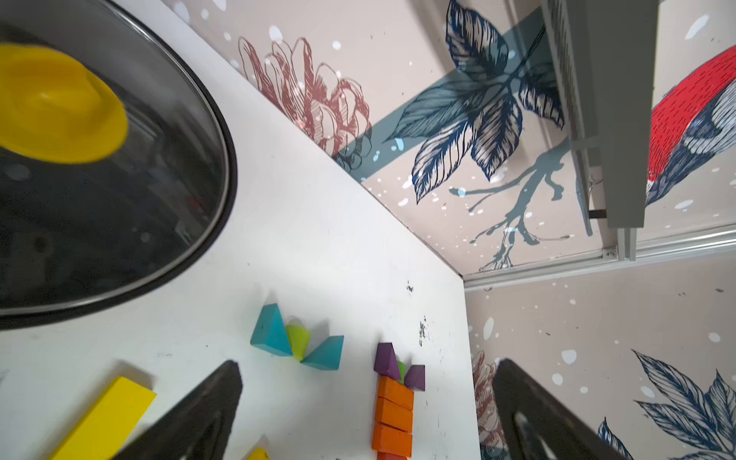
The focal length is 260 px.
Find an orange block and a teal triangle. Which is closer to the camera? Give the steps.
Orange block: at (392, 390), depth ~ 42.1 cm
Teal triangle: at (269, 339), depth ~ 26.7 cm
Comparison: 26.7 < 42.1
Closer: teal triangle
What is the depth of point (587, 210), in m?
0.389
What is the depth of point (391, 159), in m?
0.524
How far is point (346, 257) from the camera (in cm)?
44.4
